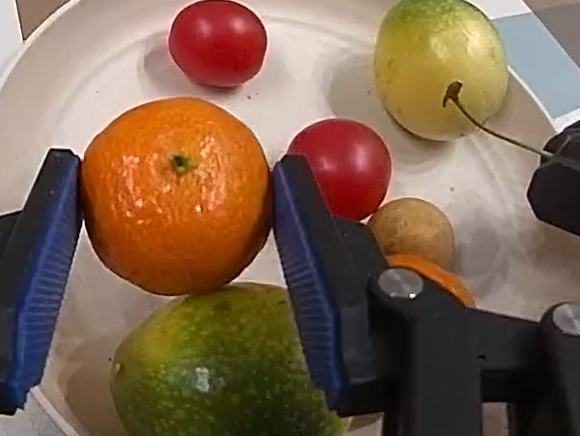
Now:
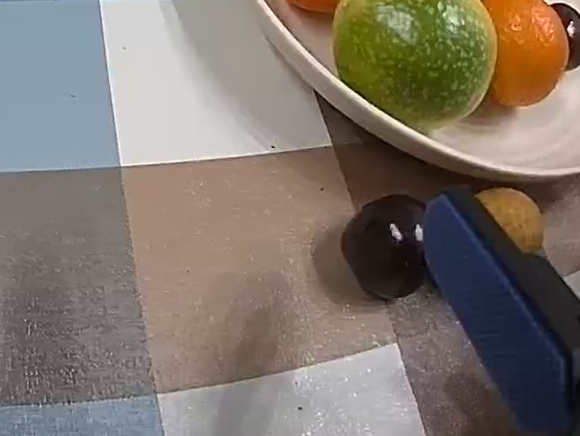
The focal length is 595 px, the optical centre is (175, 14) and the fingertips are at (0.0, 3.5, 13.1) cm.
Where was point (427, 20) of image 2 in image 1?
[250, 380]
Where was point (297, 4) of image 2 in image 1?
[108, 261]
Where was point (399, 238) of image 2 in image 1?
out of view
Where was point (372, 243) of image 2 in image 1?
out of view
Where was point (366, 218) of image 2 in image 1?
out of view
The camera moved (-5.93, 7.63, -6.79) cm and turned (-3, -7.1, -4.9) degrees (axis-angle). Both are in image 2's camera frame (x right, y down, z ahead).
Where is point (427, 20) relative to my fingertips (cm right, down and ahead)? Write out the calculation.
Match in image 1: (250, 380)
Lens distortion: too large to triangulate
Estimated depth: about 17.4 cm
Right of the camera: about 7.8 cm
Down from the camera: about 0.2 cm
From the fingertips = (right, down, depth) - fingertips = (7.8, 0.2, 17.4) - (0.0, 3.5, 13.1) = (7.8, -3.3, 4.3) cm
If I closed now, would that point be between the fingertips? no
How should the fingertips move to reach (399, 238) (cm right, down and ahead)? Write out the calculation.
Match in image 1: out of view, so can't triangulate
Estimated depth: about 15.6 cm
Right of the camera: about 6.5 cm
Down from the camera: about 6.5 cm
From the fingertips = (right, down, depth) - fingertips = (6.5, 6.5, 15.6) - (0.0, 3.5, 13.1) = (6.5, 3.0, 2.5) cm
If I closed now, would that point be between the fingertips? no
